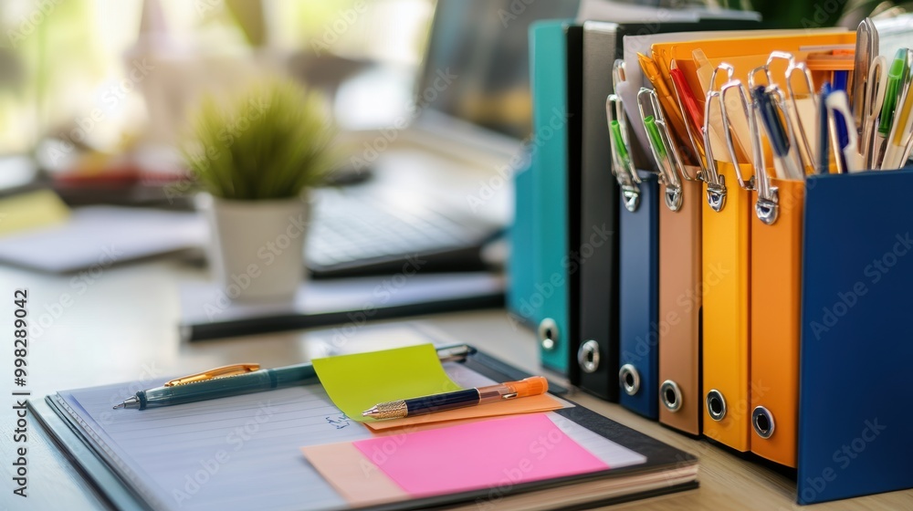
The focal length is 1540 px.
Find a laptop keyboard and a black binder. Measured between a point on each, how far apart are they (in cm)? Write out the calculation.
Laptop keyboard: at (387, 235), depth ~ 149.9 cm
Black binder: at (606, 205), depth ~ 103.1 cm
Difference in the image plane ~ 16.8 cm
Depth difference = 149.9 - 103.1 = 46.8 cm
Straight-line distance = sqrt(difference in the image plane**2 + depth difference**2) = sqrt(16.8**2 + 46.8**2) = 49.7 cm
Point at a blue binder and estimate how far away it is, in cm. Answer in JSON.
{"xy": [550, 193], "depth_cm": 112.5}
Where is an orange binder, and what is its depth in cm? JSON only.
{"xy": [775, 318], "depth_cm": 90.2}
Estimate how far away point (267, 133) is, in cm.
127.3
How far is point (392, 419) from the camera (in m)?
0.945
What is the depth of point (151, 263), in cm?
148.9
